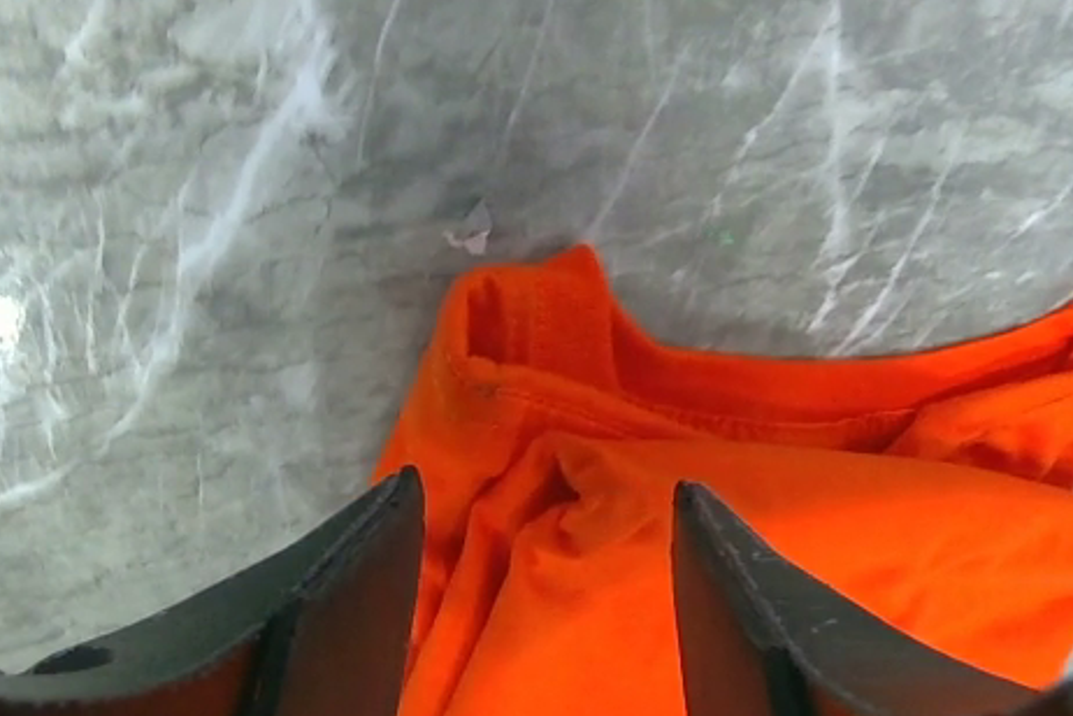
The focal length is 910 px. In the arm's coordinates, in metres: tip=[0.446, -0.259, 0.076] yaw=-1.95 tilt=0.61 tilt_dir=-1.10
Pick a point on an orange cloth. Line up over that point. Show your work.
Orange cloth: at (913, 477)
Going straight down, the gripper lands at: (483, 416)
Offset right in the picture ≈ 0.109 m
Offset up in the picture ≈ -0.035 m
Picture right, in the arm's axes = (cos(yaw), sin(yaw)) = (cos(-1.95), sin(-1.95)) = (-0.370, -0.929)
Picture up, in the arm's axes = (-sin(yaw), cos(yaw)) = (0.929, -0.370)
Move = offset right × picture right + offset up × picture up = 0.109 × (-0.370, -0.929) + (-0.035) × (0.929, -0.370) = (-0.073, -0.088) m
New position = tip + move = (0.446, -0.259) + (-0.073, -0.088) = (0.373, -0.347) m
Distance to move = √((-0.073)² + (-0.088)²) = 0.114 m
Already lined up (within 0.02 m)? 0.114 ≥ 0.02, so no
